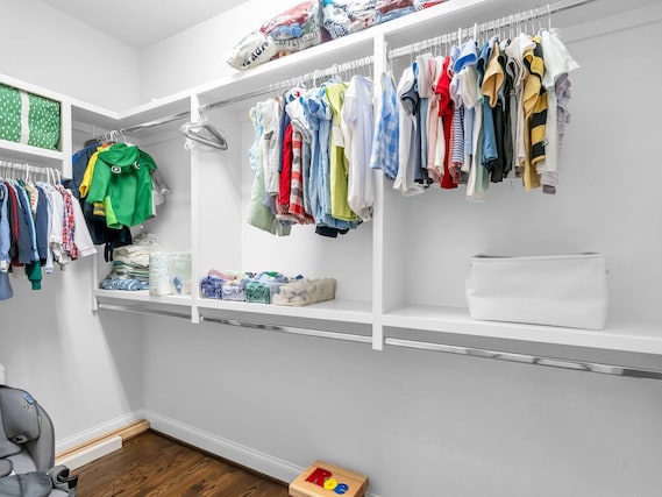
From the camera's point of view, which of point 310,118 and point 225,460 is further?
point 225,460

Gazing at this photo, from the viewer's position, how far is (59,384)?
7.67 ft

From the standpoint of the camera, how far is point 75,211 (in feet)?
6.64

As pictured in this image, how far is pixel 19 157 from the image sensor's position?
2.01 m

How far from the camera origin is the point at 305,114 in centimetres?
145

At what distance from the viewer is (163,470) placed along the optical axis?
2.17m

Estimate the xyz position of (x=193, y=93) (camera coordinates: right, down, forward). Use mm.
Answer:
(-720, -814, 1957)

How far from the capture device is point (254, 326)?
5.72ft

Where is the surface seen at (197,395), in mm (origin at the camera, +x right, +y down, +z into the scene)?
(-878, 966, 2451)

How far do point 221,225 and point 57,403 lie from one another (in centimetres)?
153

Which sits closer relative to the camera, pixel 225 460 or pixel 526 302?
pixel 526 302

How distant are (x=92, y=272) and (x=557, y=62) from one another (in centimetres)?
275

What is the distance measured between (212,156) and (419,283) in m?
1.33

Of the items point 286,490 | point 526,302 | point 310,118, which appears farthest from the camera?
point 286,490

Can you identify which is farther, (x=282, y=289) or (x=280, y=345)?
(x=280, y=345)

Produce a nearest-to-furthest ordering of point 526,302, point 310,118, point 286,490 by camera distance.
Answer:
point 526,302, point 310,118, point 286,490

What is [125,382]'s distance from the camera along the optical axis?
267 cm

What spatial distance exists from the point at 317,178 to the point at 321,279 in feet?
1.75

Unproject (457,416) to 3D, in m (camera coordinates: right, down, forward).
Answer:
(0.55, 0.73, 1.58)

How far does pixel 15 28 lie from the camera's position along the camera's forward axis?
214 cm

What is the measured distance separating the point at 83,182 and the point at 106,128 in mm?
607

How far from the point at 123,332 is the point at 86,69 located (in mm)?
1795

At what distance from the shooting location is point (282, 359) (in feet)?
6.84
